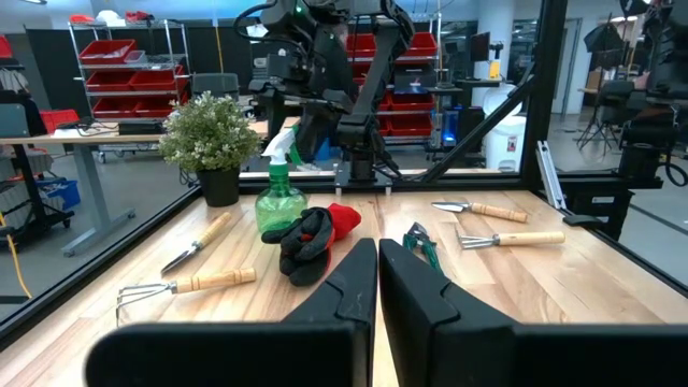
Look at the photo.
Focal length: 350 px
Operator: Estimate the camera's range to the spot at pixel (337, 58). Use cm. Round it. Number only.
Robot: 60
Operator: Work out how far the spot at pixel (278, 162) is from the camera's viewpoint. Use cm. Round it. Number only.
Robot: 52
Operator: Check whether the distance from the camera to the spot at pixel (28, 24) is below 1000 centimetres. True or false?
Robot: true
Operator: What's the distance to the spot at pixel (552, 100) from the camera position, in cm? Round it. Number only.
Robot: 69
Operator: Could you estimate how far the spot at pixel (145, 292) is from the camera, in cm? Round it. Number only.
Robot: 43
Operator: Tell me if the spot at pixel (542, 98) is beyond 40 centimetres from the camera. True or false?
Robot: true
